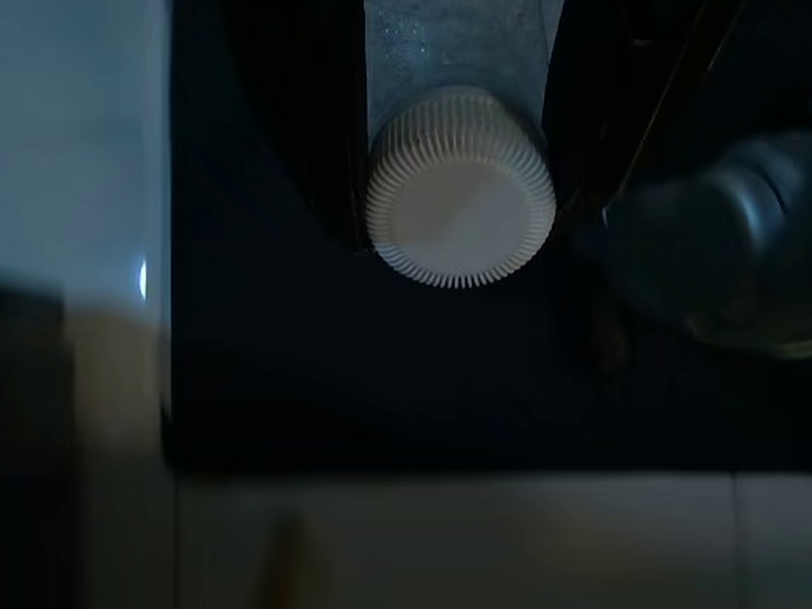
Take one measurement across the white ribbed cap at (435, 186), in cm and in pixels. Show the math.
Physical size: about 2.5 cm
Edges: (367, 186), (552, 186)
Size in the image = 552 - 367 = 185 px
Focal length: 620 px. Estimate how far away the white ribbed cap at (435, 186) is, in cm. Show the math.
Depth = focal length * physical size / size in the image = 620 * 2.5 / 185 = 8.4 cm
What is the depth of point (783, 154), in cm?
26.8
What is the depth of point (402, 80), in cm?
9.0
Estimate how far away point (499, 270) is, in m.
0.090
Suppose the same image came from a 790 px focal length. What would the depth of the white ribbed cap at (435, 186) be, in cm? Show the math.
Depth = focal length * physical size / size in the image = 790 * 2.5 / 185 = 10.7 cm
